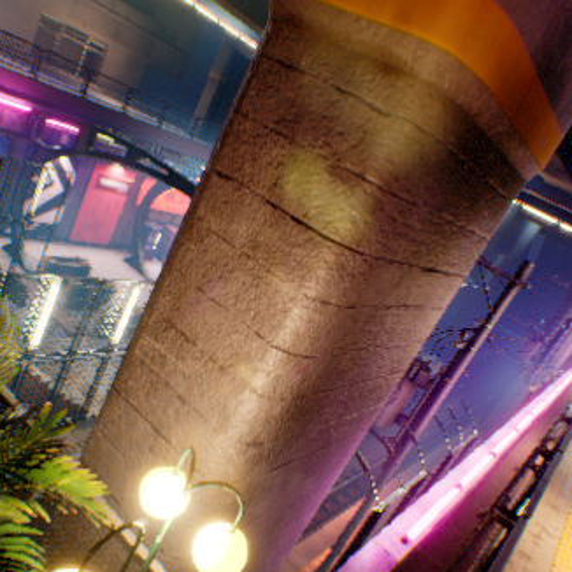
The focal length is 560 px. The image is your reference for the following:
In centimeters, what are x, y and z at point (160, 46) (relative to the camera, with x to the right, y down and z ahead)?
(-1151, -2139, 5266)

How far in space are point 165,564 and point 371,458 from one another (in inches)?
911

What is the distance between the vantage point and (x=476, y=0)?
10.4 ft

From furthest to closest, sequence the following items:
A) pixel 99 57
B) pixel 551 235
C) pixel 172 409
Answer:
pixel 551 235 > pixel 99 57 > pixel 172 409

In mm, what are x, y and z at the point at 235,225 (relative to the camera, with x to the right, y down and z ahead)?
(-357, -403, 3950)

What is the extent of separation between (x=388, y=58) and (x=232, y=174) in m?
1.24

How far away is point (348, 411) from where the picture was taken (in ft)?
17.3

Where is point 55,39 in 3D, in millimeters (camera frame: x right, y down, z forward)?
(-18976, -19889, 47201)

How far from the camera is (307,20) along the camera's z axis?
367 cm

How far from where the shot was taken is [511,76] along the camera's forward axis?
3.73 metres

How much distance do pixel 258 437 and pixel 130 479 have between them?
1.22m

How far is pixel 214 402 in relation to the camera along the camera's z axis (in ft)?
13.1

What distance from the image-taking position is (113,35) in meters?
48.9

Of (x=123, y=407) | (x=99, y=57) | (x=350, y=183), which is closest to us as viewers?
(x=350, y=183)

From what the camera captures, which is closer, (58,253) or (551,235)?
(58,253)

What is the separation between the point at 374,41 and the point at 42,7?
47895 millimetres

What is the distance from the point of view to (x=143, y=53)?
52.0 meters

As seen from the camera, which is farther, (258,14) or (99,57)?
(99,57)

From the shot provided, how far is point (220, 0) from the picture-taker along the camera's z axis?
2870 cm

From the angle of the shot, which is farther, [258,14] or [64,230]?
[258,14]

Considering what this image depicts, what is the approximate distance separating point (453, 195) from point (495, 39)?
46.5 inches

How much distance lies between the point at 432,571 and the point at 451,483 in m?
4.24

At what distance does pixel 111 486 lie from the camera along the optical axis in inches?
178
